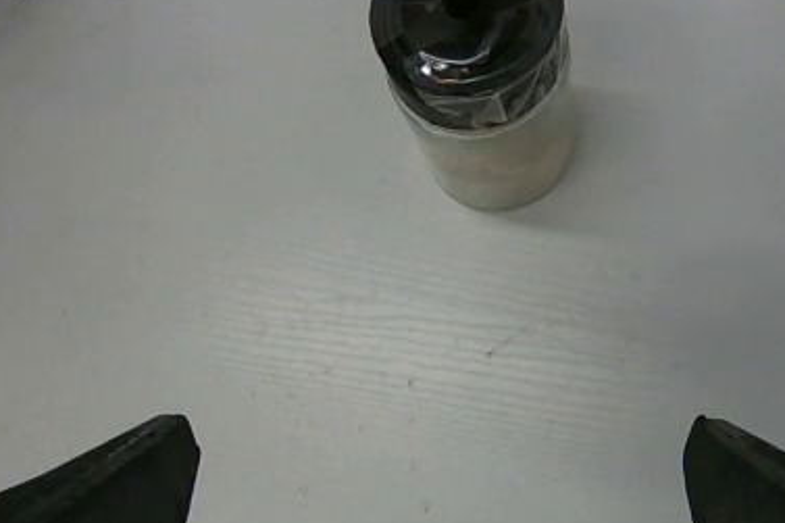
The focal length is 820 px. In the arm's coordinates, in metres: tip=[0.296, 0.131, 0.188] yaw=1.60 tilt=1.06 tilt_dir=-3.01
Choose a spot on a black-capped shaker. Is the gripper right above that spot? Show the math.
Black-capped shaker: pixel (473, 61)
Spot straight below the gripper: (522, 457)
Offset right in the picture ≈ -0.004 m
Offset up in the picture ≈ 0.115 m
Picture right, in the arm's axes = (cos(yaw), sin(yaw)) = (cos(1.60), sin(1.60)) = (-0.029, 1.000)
Picture up, in the arm's axes = (-sin(yaw), cos(yaw)) = (-1.000, -0.029)
Move = offset right * picture right + offset up * picture up = -0.004 * (-0.029, 1.000) + 0.115 * (-1.000, -0.029) = (-0.115, -0.007) m
Goal = tip + move = (0.296, 0.131) + (-0.115, -0.007) = (0.181, 0.124) m
Distance to move = sqrt((-0.115)^2 + (-0.007)^2) = 0.115 m
Lined up (within 0.02 m)? 0.115 >= 0.02, so no
